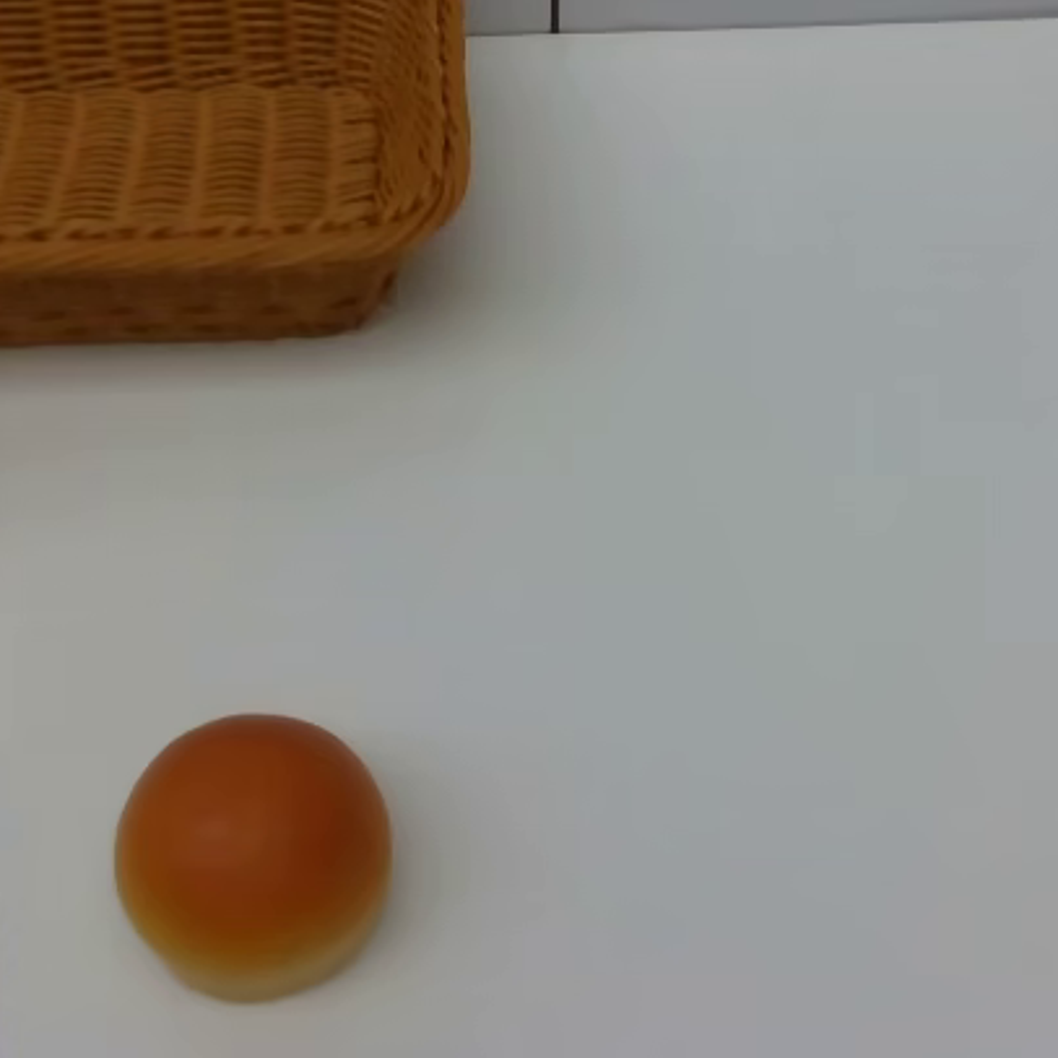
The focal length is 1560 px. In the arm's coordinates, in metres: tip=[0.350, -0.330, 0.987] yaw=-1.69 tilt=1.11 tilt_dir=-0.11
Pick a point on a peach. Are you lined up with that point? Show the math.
Peach: at (253, 851)
Where the gripper would land if it went straight down: below the image
Offset right in the image ≈ -0.071 m
Offset up in the image ≈ 0.114 m
Image right, in the arm's axes = (cos(yaw), sin(yaw)) = (cos(-1.69), sin(-1.69)) = (-0.119, -0.993)
Image up, in the arm's axes = (-sin(yaw), cos(yaw)) = (0.993, -0.119)
Move = offset right × image right + offset up × image up = -0.071 × (-0.119, -0.993) + 0.114 × (0.993, -0.119) = (0.122, 0.057) m
Target = tip + move = (0.350, -0.330) + (0.122, 0.057) = (0.472, -0.273) m
Distance to move = √(0.122² + 0.057²) = 0.135 m
Lined up (within 0.02 m)? 0.135 ≥ 0.02, so no
